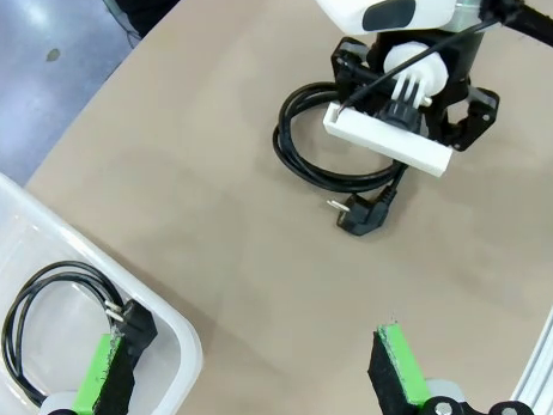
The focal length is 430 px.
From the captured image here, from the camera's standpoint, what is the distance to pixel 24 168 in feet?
5.176

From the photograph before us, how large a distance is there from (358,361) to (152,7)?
78.1 centimetres

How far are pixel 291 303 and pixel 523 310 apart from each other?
9.47 inches

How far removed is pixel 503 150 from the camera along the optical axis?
17.73 inches

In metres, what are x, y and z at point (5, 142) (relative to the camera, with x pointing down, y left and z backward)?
(-0.300, 1.184, -1.639)

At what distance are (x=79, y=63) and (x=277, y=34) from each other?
5.062 feet

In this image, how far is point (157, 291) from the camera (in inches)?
16.73

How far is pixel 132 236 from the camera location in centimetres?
45.0

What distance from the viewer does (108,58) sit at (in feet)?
5.641

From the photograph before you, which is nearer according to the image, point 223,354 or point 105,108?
point 223,354

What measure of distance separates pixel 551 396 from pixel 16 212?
28.88 inches

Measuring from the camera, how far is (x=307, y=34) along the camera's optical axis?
20.85 inches

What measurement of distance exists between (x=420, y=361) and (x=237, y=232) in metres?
0.223

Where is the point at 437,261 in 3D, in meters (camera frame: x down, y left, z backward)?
(0.052, -0.162, -0.413)

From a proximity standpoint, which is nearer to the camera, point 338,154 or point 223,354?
point 223,354

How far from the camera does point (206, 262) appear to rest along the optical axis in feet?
1.418

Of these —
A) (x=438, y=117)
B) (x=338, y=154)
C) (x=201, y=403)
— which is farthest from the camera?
(x=338, y=154)

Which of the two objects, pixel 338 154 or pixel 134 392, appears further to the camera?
pixel 338 154

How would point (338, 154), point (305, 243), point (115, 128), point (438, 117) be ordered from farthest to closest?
point (115, 128) → point (338, 154) → point (305, 243) → point (438, 117)

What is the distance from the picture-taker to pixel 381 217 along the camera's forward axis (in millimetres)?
416

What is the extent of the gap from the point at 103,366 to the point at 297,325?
30.4 cm

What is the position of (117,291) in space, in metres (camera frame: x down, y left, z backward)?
(0.083, 0.159, -0.411)

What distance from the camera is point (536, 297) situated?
38.9 cm
